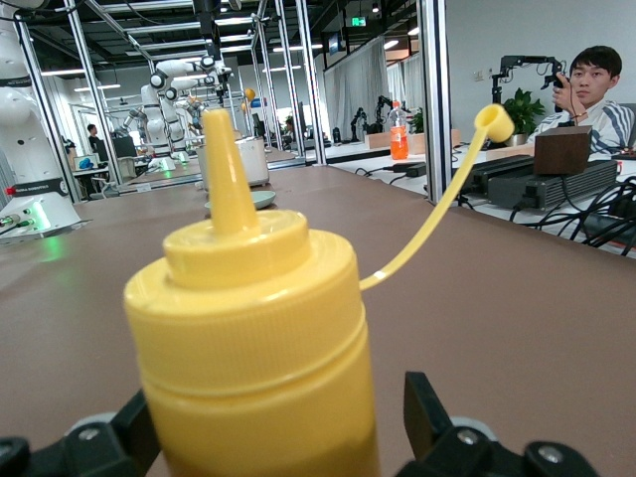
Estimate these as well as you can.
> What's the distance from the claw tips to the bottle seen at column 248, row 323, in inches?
3.5
